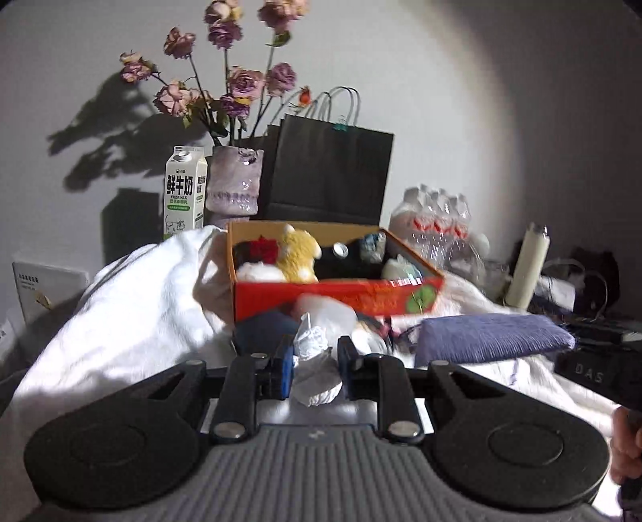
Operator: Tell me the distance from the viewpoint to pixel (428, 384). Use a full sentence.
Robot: Pixel (428, 384) appears at a camera distance of 8.9cm.
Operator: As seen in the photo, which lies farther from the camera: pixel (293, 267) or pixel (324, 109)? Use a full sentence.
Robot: As for pixel (293, 267) and pixel (324, 109), the farther away is pixel (324, 109).
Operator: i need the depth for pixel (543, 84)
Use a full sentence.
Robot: Pixel (543, 84) has a depth from the camera of 65.7cm.
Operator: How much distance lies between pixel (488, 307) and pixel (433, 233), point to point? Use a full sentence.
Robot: The straight-line distance between pixel (488, 307) and pixel (433, 233) is 35.0cm.
